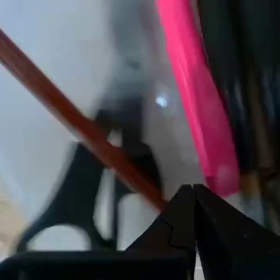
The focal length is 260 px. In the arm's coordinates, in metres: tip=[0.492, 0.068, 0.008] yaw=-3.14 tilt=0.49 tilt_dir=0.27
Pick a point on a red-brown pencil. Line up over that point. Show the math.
Red-brown pencil: pixel (147, 186)
Going straight down, the gripper lands at: (201, 177)
Error right in the picture ~ -0.026 m
Error up in the picture ~ -0.010 m
Picture right, in the arm's axes = (cos(yaw), sin(yaw)) = (cos(-3.14), sin(-3.14)) = (-1.000, -0.002)
Picture up, in the arm's axes = (-sin(yaw), cos(yaw)) = (0.002, -1.000)
Move = error right * picture right + error up * picture up = -0.026 * (-1.000, -0.002) + (-0.010) * (0.002, -1.000) = (0.026, 0.010) m
New position = tip + move = (0.492, 0.068) + (0.026, 0.010) = (0.518, 0.078) m
Length of the move = sqrt(0.026**2 + 0.010**2) = 0.028 m
Lined up already (within 0.02 m)? 0.028 >= 0.02, so no
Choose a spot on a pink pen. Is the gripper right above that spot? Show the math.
Pink pen: pixel (197, 95)
Going straight down, the gripper lands at: (201, 177)
Error right in the picture ~ -0.001 m
Error up in the picture ~ 0.041 m
Picture right, in the arm's axes = (cos(yaw), sin(yaw)) = (cos(-3.14), sin(-3.14)) = (-1.000, -0.002)
Picture up, in the arm's axes = (-sin(yaw), cos(yaw)) = (0.002, -1.000)
Move = error right * picture right + error up * picture up = -0.001 * (-1.000, -0.002) + 0.041 * (0.002, -1.000) = (0.001, -0.041) m
New position = tip + move = (0.492, 0.068) + (0.001, -0.041) = (0.493, 0.027) m
Length of the move = sqrt(0.001**2 + (-0.041)**2) = 0.041 m
Lined up (within 0.02 m)? 0.041 >= 0.02, so no
